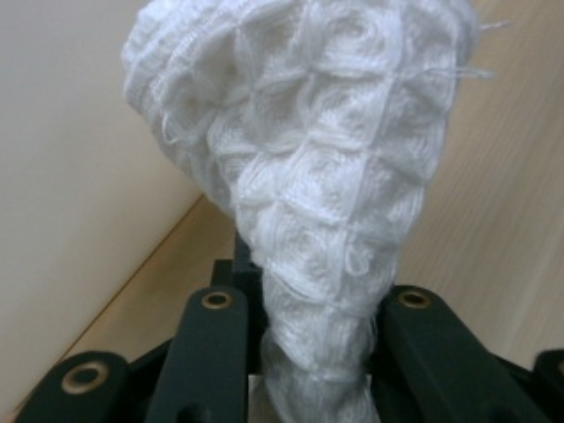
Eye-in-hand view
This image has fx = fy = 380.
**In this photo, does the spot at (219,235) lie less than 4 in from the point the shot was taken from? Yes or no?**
no

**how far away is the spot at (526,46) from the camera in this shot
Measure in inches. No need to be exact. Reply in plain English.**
Somewhere near 9 in.

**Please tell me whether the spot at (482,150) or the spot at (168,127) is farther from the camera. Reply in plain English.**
Probably the spot at (482,150).

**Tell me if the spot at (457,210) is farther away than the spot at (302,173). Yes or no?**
yes

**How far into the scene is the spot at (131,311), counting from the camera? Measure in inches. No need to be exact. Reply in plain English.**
Around 7 in.

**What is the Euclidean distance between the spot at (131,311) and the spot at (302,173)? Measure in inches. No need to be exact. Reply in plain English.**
Approximately 6 in.

